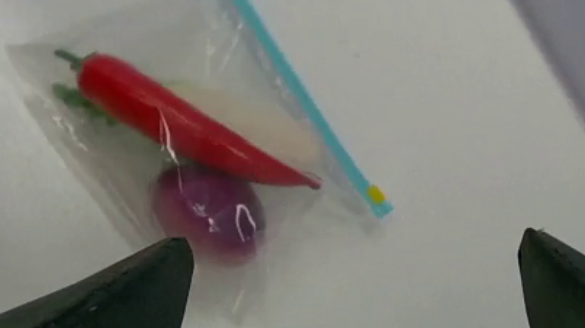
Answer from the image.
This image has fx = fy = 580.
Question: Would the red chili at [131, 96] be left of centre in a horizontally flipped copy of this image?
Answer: no

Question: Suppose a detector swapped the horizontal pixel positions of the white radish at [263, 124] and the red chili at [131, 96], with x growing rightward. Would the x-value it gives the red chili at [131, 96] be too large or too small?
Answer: too large

